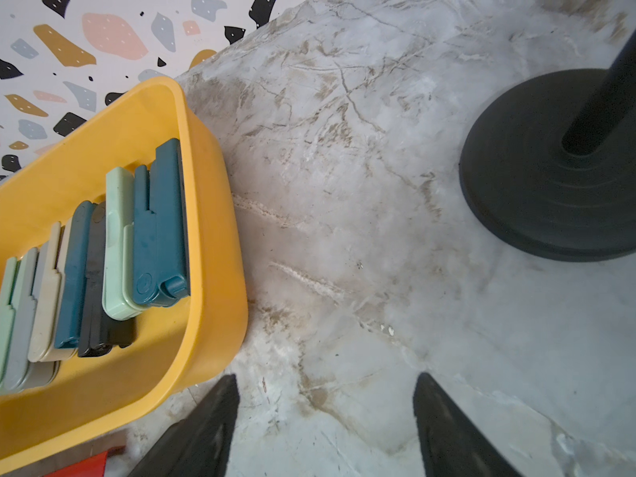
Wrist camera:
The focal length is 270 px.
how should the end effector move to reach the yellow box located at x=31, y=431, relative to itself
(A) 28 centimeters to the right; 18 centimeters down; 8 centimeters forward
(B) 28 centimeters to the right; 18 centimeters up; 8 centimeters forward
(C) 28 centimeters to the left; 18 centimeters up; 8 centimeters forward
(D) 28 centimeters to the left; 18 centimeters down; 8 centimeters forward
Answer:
D
